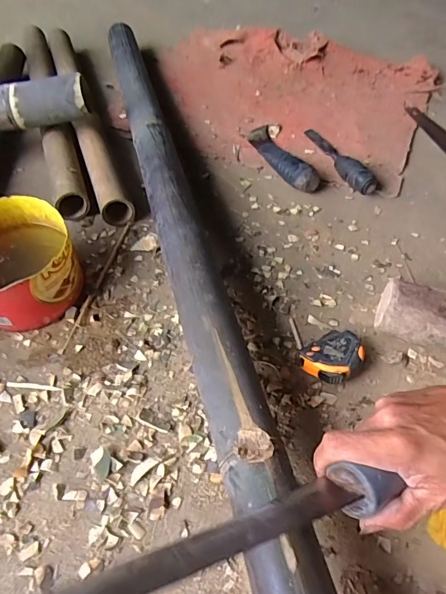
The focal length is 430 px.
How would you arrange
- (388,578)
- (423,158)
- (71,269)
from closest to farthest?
(388,578)
(71,269)
(423,158)

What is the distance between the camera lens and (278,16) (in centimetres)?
118.1

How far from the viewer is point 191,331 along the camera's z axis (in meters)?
0.466

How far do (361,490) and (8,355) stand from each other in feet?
1.475

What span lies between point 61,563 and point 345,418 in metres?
0.324

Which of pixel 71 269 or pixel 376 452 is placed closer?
pixel 376 452

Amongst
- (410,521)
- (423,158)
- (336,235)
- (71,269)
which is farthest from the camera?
(423,158)

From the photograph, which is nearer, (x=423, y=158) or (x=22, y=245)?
(x=22, y=245)

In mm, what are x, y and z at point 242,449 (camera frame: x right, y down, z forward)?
(17, 133, 379)

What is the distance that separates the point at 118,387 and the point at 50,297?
141 mm

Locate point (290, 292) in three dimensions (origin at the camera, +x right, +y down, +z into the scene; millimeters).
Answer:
(93, -6, 598)

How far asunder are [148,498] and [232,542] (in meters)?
0.230

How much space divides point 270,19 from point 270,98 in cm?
48.1

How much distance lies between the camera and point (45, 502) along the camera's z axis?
1.445 ft

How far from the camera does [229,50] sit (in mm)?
1000

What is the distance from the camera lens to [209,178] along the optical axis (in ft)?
2.440

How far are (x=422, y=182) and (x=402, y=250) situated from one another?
0.516 ft

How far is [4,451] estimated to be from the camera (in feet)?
1.543

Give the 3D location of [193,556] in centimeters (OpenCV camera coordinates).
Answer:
(-1.6, 14.0, 23.3)

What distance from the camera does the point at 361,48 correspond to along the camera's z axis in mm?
1060

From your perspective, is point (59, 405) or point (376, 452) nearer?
point (376, 452)

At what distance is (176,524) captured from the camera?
432 mm

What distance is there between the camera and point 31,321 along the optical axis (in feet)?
1.812
